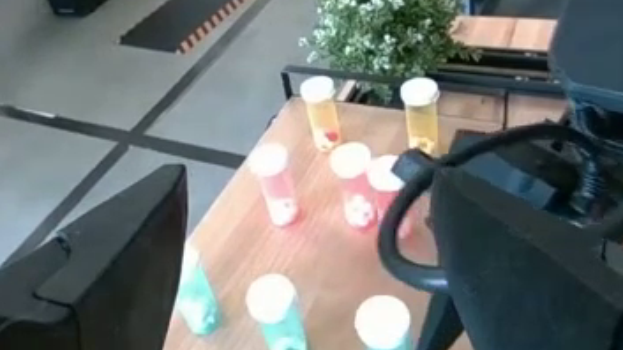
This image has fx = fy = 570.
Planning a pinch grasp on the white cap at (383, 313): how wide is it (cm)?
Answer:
2.6 centimeters
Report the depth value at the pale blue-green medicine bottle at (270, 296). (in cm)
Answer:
31.5 centimeters
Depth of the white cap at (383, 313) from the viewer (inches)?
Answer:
11.3 inches
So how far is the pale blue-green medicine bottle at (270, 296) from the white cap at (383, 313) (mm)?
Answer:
63 millimeters
